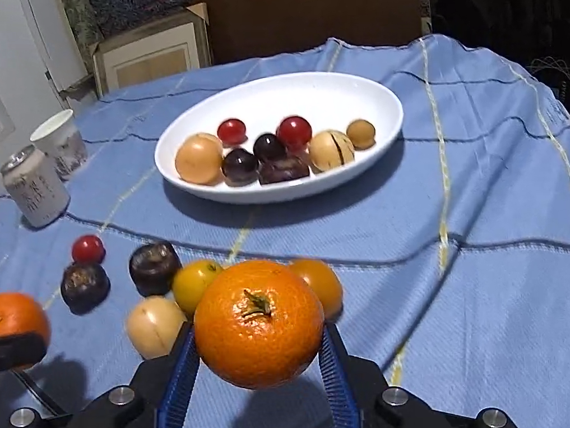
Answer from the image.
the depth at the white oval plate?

392 millimetres

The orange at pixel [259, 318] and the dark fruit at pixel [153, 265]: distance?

162 millimetres

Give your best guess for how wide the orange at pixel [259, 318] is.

42 millimetres

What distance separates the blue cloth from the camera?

204 millimetres

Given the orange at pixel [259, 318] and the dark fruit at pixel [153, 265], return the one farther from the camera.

the dark fruit

